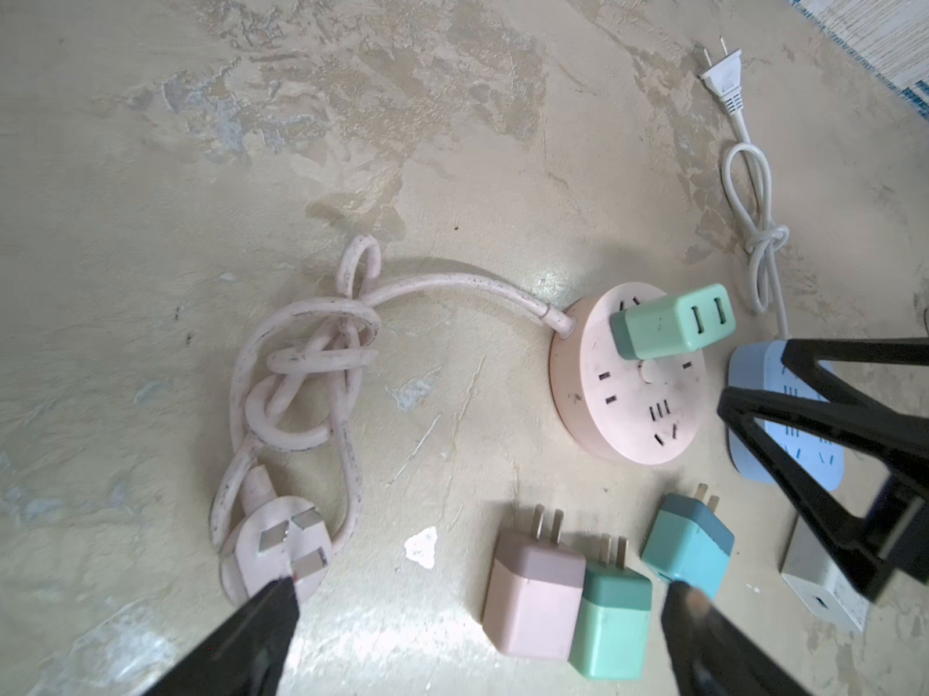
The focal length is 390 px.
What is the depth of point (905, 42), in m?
0.505
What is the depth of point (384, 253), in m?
0.204
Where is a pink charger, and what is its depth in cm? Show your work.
Location: (535, 588)
Edge pixels: (491, 573), (582, 591)
Span in the image = √((582 − 491)² + (591 − 573)²) = 93 px
Actual span ≈ 4.6 cm
Depth = focal length × actual span ÷ span in the image = 390 × 4.6 ÷ 93 = 19.3 cm
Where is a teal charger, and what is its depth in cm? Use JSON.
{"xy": [690, 542], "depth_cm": 22.8}
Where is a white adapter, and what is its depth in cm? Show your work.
Location: (279, 544)
Edge pixels: (233, 530), (328, 559)
Span in the image = √((328 − 233)² + (559 − 530)²) = 99 px
Actual span ≈ 3.5 cm
Depth = focal length × actual span ÷ span in the image = 390 × 3.5 ÷ 99 = 13.8 cm
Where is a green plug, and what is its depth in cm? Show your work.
Location: (670, 325)
Edge pixels: (666, 296), (680, 353)
Span in the image = √((680 − 666)² + (353 − 296)²) = 59 px
Actual span ≈ 2.7 cm
Depth = focal length × actual span ÷ span in the image = 390 × 2.7 ÷ 59 = 17.8 cm
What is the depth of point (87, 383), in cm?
14.9
